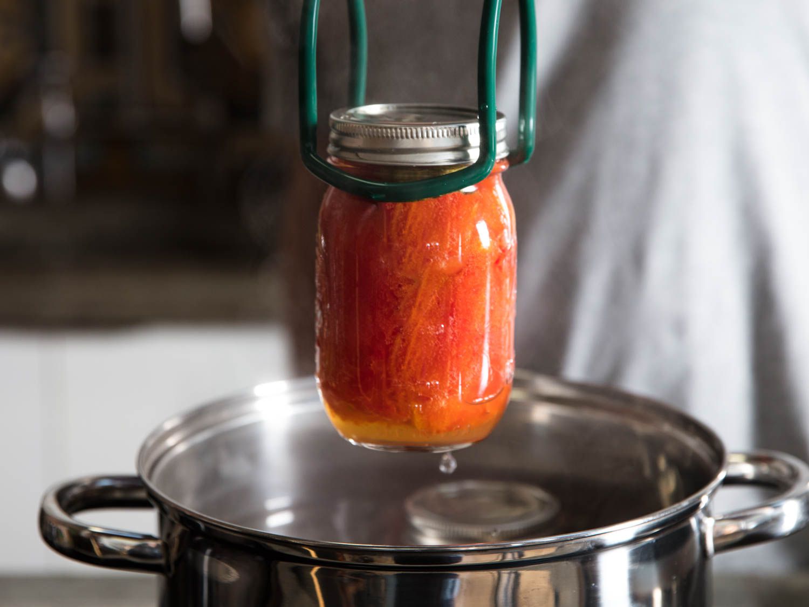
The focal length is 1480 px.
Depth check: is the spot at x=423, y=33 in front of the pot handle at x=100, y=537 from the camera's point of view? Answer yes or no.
No
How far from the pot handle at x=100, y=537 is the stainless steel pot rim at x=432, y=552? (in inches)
6.4 inches
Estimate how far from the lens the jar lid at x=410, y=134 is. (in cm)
58.4 centimeters
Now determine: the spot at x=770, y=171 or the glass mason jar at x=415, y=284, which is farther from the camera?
The spot at x=770, y=171
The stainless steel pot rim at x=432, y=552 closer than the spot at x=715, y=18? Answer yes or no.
Yes
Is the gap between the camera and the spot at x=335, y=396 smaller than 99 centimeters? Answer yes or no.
Yes
